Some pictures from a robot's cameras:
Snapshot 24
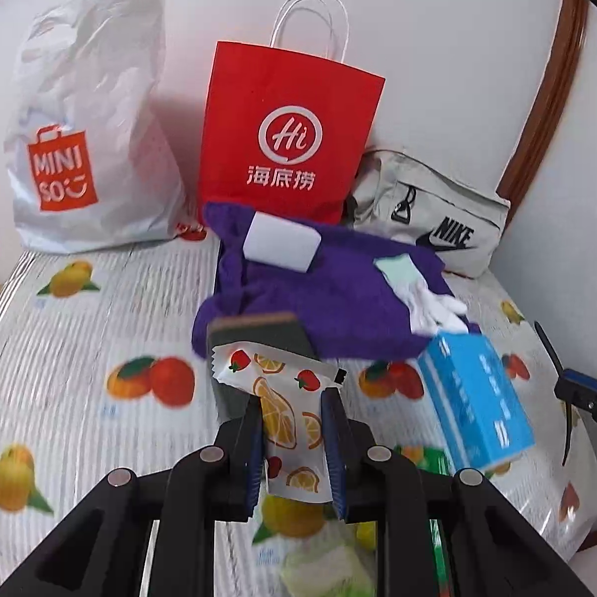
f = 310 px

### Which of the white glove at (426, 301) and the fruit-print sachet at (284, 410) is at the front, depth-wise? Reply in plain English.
The fruit-print sachet is nearer.

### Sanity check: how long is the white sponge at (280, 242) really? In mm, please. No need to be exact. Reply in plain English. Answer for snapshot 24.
Looks like 86 mm.

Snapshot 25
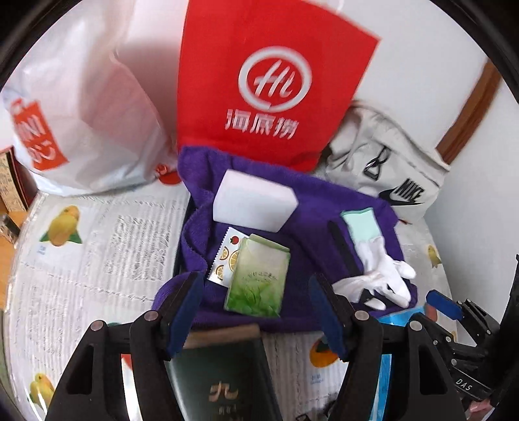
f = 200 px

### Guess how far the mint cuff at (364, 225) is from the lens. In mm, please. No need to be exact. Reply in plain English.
I'd estimate 298 mm.

